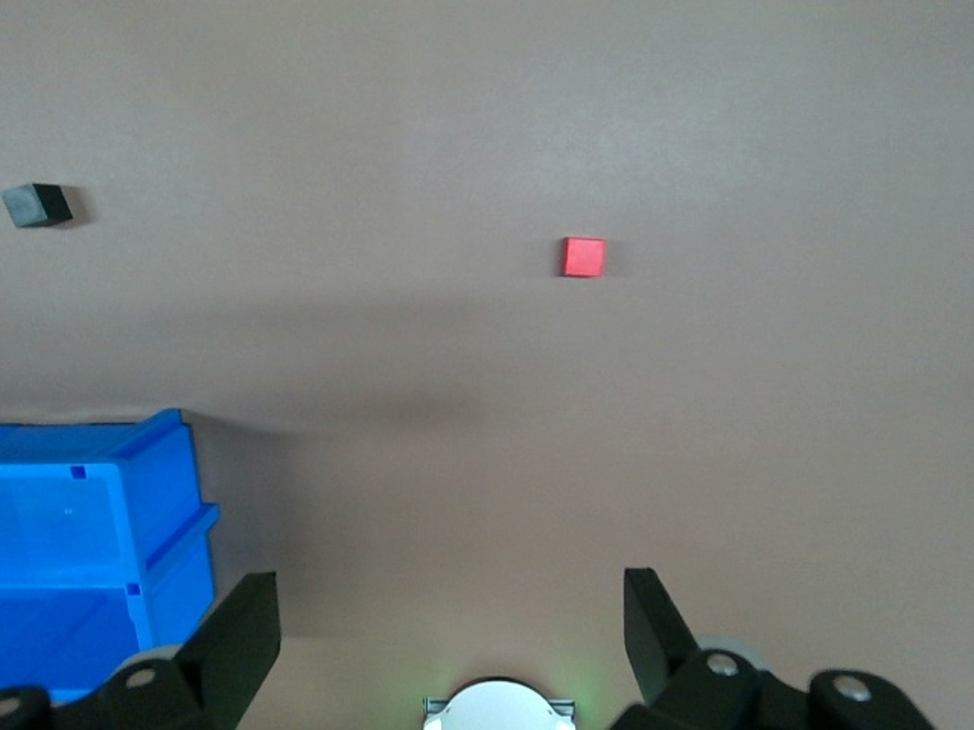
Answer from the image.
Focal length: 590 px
Say the move that gets the fingers lined up with the red cube at pixel <583, 251>.
A. 10.4 cm to the right, 12.3 cm up
B. 10.4 cm to the left, 12.3 cm up
C. 10.4 cm to the right, 12.3 cm down
D. 10.4 cm to the left, 12.3 cm down
A.
Along the approach direction, how far must the gripper still advance to reach the red cube at pixel <583, 251>?
A. 41.6 cm
B. 24.7 cm
A.
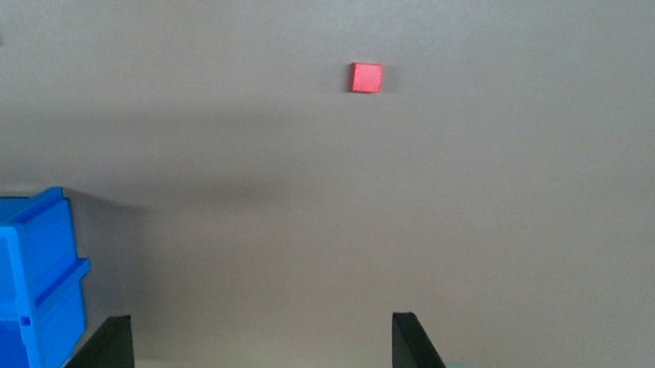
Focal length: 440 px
Say the move that gets the fingers lined up with the red cube at pixel <366, 73>.
A. 11.0 cm to the right, 12.5 cm down
B. 11.0 cm to the left, 12.5 cm up
C. 11.0 cm to the left, 12.5 cm down
D. 11.0 cm to the right, 12.5 cm up
D.
Along the approach direction, how far must the gripper still advance to reach the red cube at pixel <366, 73>?
A. 41.7 cm
B. 73.1 cm
A.
